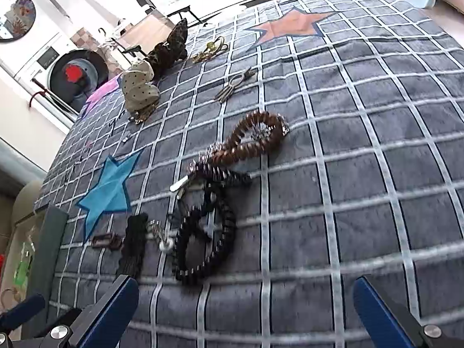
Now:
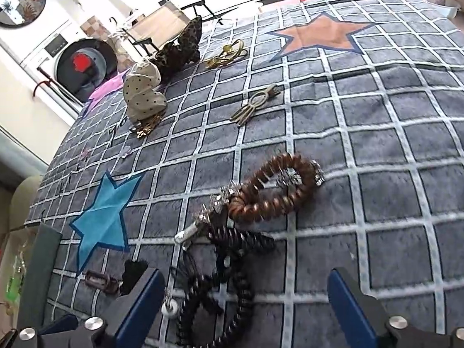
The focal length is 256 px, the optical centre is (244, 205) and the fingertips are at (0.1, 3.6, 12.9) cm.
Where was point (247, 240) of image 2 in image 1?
[228, 179]
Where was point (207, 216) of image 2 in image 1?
[196, 168]
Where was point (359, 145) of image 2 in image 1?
[318, 102]
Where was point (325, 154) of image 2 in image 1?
[290, 112]
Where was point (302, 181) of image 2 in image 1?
[271, 132]
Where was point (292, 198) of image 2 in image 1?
[263, 144]
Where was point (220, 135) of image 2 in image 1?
[206, 111]
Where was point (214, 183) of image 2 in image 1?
[202, 146]
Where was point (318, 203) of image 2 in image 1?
[284, 146]
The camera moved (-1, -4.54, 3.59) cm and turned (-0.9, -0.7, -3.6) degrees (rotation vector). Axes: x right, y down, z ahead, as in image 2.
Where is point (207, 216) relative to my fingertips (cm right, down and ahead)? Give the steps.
Same point in image 1: (196, 168)
Lens distortion: small
Without the rotation = (196, 168) rotated by (0.9, 0.7, 3.6) degrees = (202, 161)
Shift in y = 161 - 216 = -55 px
Pixels from centre = 161 - 205 = -44 px
Depth = (focal length · move down - pixels from centre · move ahead) / shift = (256 · (-4.54) - (-44) · 3.59) / (-55) = (-1162.24 - (-157.96)) / (-55) = -1004.28 / (-55) = 18.3 cm
Right of the camera = (x - centre x) · depth / focal length = (207 - 244) · 18.3 / 256 = -2.6 cm
Down from the camera = (y - centre y) · depth / focal length = (216 - 205) · 18.3 / 256 = 0.8 cm
Offset = (right, down, depth) - fingertips = (-2.6, 0.8, 18.3) - (0.1, 3.6, 12.9) = (-2.7, -2.8, 5.4) cm
Between the fingers? no
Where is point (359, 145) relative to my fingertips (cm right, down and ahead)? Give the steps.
Same point in image 1: (318, 102)
Lens distortion: too large to triangulate
Depth ≈ 16.3 cm
Right of the camera ≈ 8.1 cm
Down from the camera ≈ -4.2 cm
Offset = (right, down, depth) - fingertips = (8.1, -4.2, 16.3) - (0.1, 3.6, 12.9) = (8.0, -7.8, 3.4) cm
Between the fingers? no
